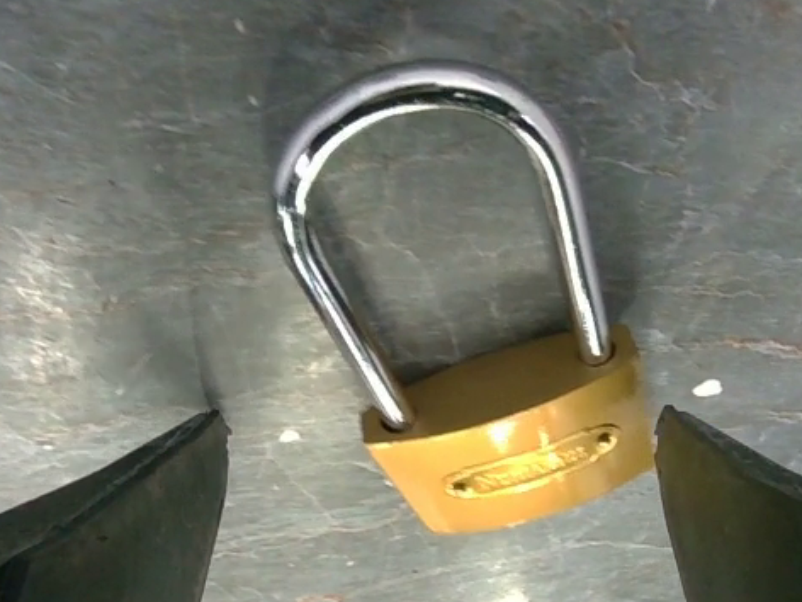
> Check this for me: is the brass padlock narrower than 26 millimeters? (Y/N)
N
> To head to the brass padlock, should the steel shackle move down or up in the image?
down
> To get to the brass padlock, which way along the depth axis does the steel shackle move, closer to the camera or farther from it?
farther
